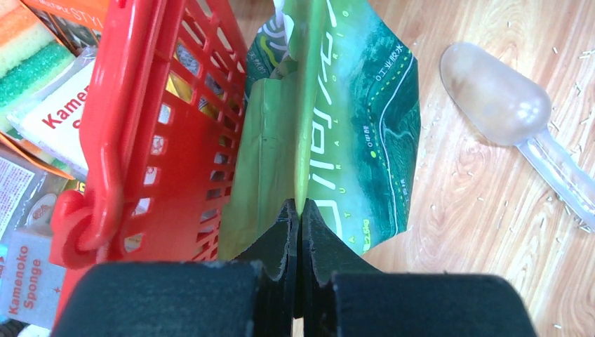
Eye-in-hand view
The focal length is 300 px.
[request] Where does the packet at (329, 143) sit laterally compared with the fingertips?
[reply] Right 1.6 centimetres
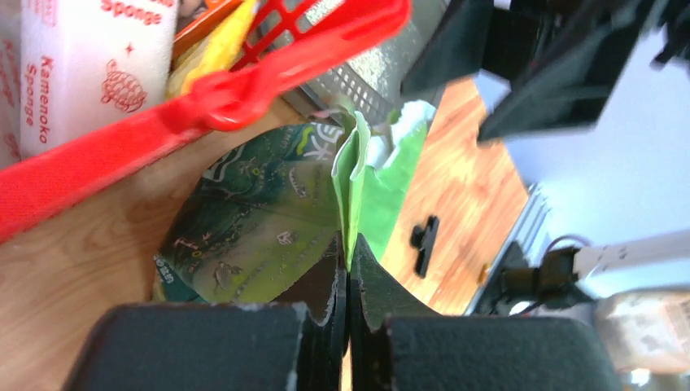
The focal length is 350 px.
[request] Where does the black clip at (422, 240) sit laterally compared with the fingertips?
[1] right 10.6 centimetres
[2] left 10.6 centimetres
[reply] 1
